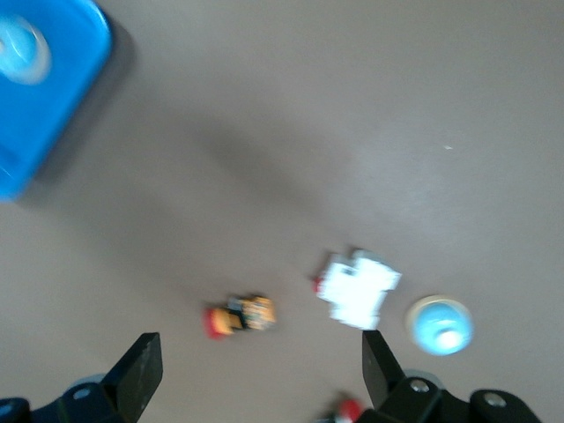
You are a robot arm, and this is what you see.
For the tool tip to get to the blue tray at column 36, row 112, move it 28.9 cm left, 15.3 cm up and 27.0 cm forward.
